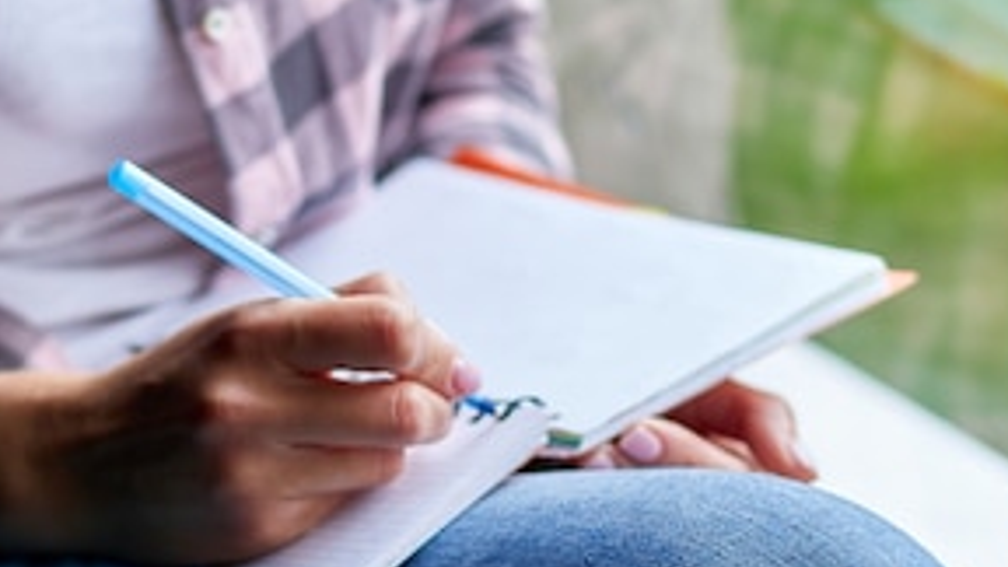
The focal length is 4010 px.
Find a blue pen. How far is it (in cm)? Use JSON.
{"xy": [232, 246], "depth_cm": 114.2}
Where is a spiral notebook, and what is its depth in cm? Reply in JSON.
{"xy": [540, 362], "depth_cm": 124.3}
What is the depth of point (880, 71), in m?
1.59
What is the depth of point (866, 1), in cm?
159.1
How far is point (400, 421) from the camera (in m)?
1.15
